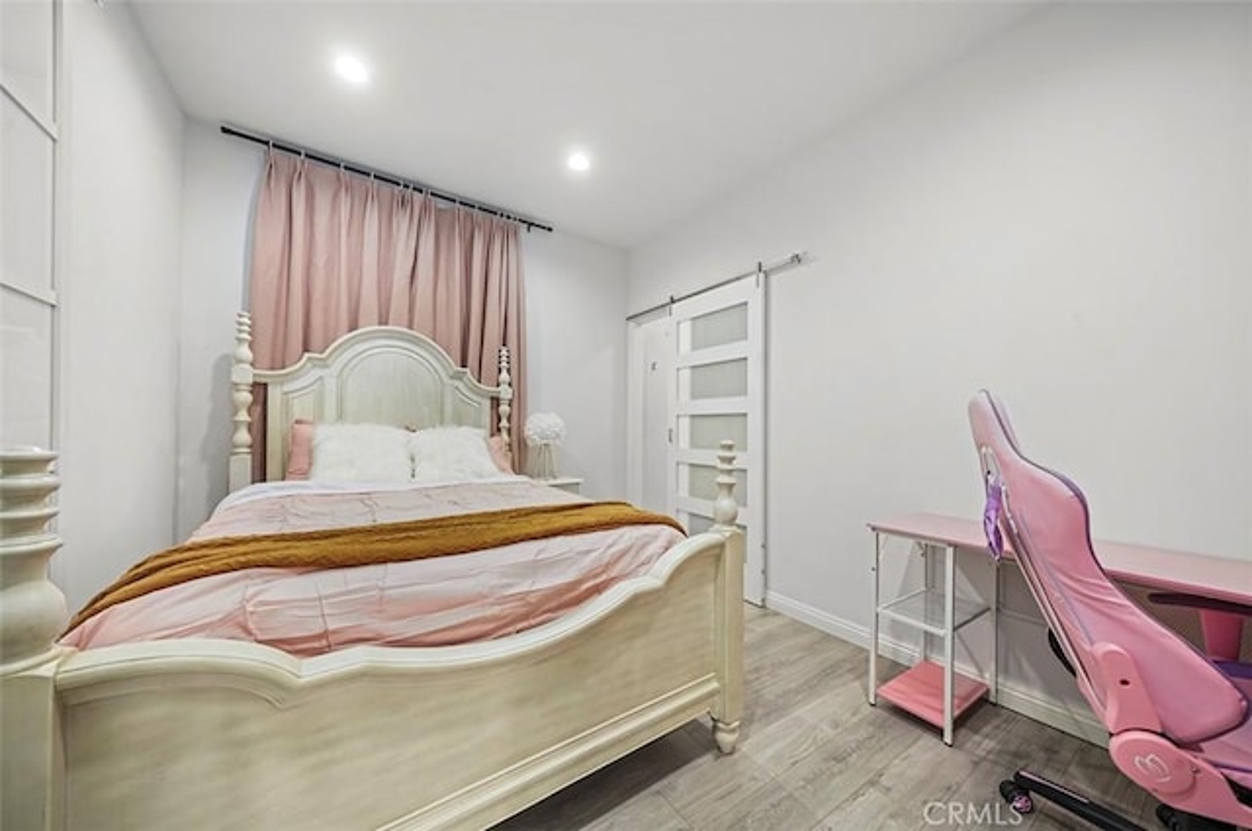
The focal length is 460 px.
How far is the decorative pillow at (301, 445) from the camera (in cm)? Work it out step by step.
Edges: (304, 419), (297, 480)
Physical size ~ 33.5 cm
Size in the image = sqrt((304 - 297)**2 + (480 - 419)**2) = 61 px
Depth = focal length * physical size / size in the image = 460 * 33.5 / 61 = 252.6 cm
